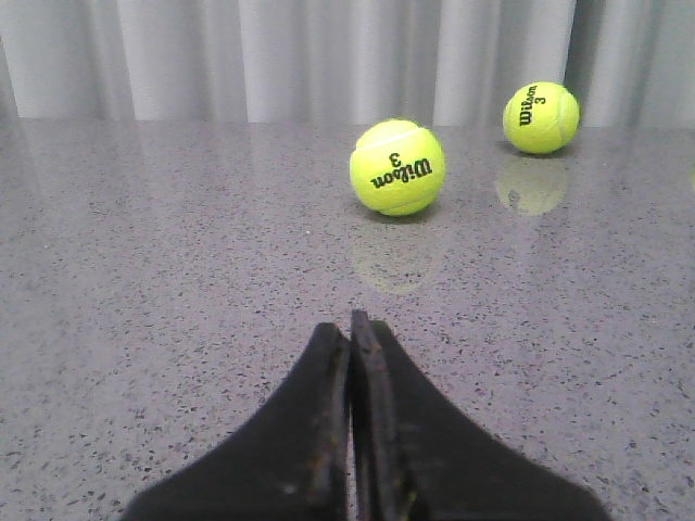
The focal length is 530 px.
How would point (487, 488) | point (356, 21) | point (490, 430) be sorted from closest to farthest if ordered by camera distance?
1. point (487, 488)
2. point (490, 430)
3. point (356, 21)

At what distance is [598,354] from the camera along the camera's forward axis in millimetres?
242

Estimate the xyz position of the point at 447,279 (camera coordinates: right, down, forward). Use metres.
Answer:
(0.057, 0.025, 0.304)

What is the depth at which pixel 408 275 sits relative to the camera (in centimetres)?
30.9

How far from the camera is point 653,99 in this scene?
0.625 metres

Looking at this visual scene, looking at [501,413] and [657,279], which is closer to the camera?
[501,413]

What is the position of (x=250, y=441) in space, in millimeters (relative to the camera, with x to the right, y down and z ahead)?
(-13, 28, 72)

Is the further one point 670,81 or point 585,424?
point 670,81

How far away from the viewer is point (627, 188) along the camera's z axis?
43.2 centimetres

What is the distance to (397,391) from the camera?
87 millimetres

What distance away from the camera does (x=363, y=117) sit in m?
0.646

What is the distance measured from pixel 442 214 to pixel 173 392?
232 mm

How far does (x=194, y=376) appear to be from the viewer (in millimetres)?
232

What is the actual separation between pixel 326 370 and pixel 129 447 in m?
0.137

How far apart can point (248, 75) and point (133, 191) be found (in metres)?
0.248

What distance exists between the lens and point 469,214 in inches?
15.28

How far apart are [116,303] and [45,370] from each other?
55 mm

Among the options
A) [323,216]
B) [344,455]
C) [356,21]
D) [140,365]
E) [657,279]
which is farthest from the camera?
[356,21]

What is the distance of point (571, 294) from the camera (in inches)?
11.31

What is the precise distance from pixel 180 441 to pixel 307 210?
0.226 metres

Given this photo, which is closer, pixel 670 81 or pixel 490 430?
pixel 490 430

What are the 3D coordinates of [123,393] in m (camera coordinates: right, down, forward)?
(-0.094, 0.065, 0.223)

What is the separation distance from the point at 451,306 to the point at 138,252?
0.200 meters
